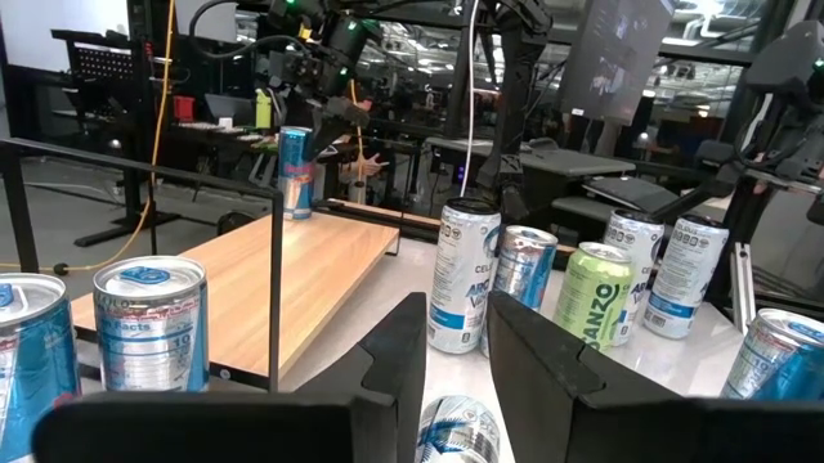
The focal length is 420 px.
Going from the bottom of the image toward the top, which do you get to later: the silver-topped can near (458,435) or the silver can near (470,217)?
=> the silver can
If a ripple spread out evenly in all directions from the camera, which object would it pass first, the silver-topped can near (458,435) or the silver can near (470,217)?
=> the silver-topped can
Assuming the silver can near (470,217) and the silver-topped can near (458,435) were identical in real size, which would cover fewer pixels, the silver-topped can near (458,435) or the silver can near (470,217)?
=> the silver can
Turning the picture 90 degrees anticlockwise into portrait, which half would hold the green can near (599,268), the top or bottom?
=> top
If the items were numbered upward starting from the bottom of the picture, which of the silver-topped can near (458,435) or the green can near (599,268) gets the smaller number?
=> the silver-topped can
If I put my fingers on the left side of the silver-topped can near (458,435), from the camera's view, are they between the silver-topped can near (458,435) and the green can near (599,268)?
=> no
